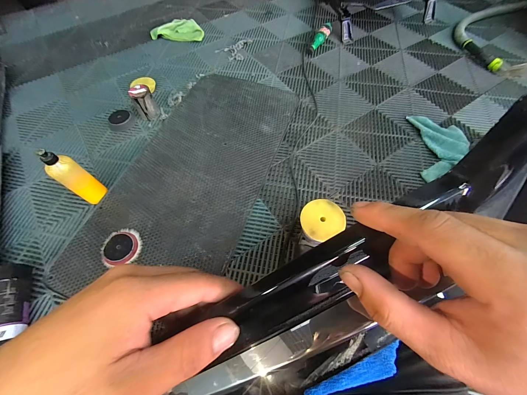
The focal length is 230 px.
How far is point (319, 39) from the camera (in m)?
1.068
